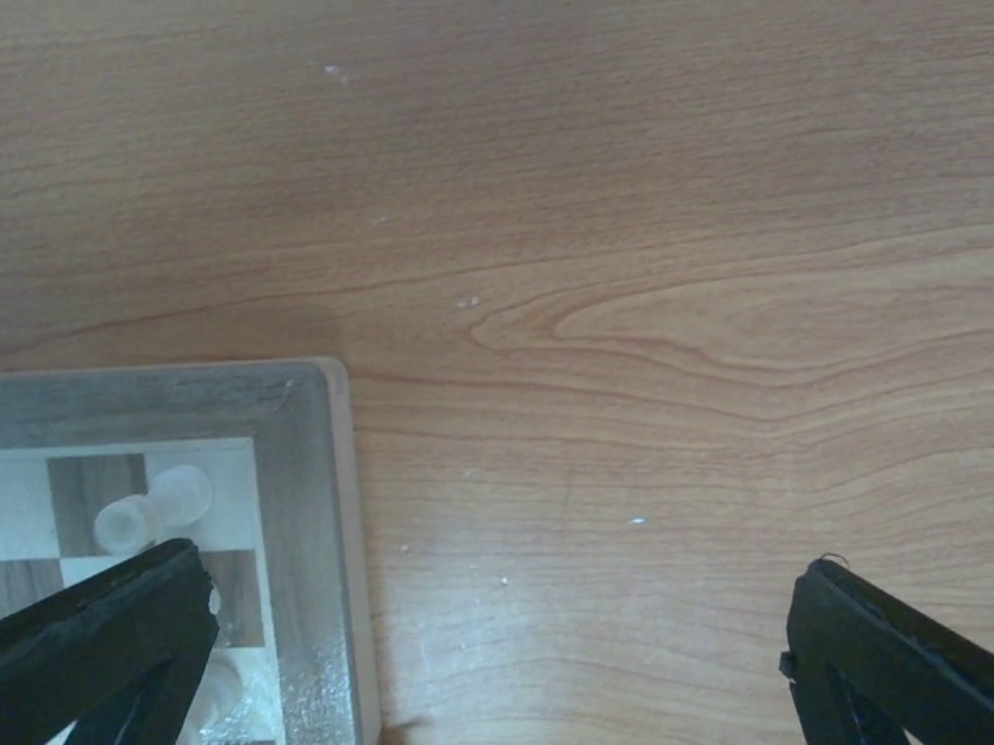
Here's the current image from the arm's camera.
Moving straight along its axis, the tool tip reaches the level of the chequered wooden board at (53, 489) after 72 millimeters.
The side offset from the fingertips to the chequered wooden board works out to 134 millimeters to the left.
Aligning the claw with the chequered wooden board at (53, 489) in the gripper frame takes 134 millimeters to the left and 37 millimeters down.
